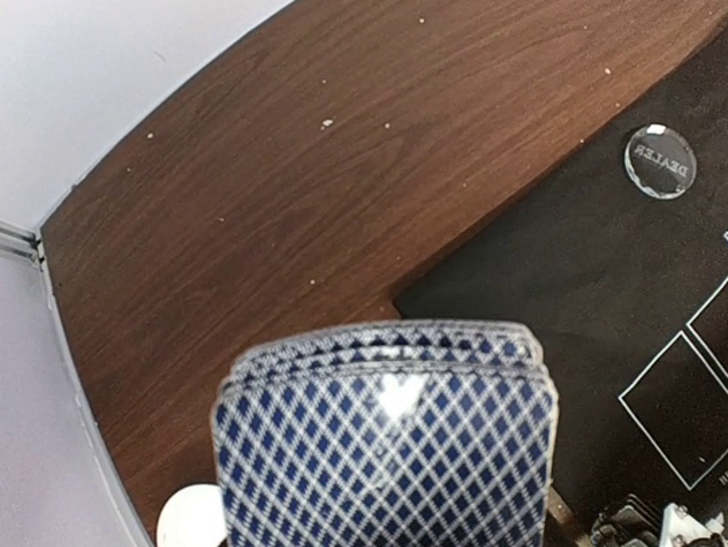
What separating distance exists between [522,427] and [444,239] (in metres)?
0.28

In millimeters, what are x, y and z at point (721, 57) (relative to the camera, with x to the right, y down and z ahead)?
(326, -202, 292)

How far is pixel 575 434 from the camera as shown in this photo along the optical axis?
272mm

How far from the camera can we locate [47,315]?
47.9cm

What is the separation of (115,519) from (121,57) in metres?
0.48

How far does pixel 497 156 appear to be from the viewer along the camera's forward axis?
1.101 feet

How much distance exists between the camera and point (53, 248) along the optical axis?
462mm

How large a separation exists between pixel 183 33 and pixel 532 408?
0.50 meters

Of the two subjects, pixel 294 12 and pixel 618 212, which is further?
pixel 294 12

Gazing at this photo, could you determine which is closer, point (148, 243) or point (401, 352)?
point (401, 352)

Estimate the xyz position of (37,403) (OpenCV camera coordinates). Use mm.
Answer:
(-359, 139, 393)

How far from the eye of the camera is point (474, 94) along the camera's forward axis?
0.35m

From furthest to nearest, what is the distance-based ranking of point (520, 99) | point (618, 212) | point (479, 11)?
point (479, 11), point (520, 99), point (618, 212)

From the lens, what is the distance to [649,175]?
0.954 feet

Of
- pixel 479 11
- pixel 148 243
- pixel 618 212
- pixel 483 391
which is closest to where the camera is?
pixel 483 391

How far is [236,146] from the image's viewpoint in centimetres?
40.8

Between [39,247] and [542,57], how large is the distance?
2.024 feet

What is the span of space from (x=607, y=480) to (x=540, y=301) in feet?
0.45

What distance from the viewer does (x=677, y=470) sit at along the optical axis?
245mm

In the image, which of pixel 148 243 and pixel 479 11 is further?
pixel 148 243

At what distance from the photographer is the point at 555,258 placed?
30.2 cm

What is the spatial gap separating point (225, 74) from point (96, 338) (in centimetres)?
30.6

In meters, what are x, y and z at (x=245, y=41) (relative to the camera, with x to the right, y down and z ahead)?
(-0.133, -0.254, 0.443)
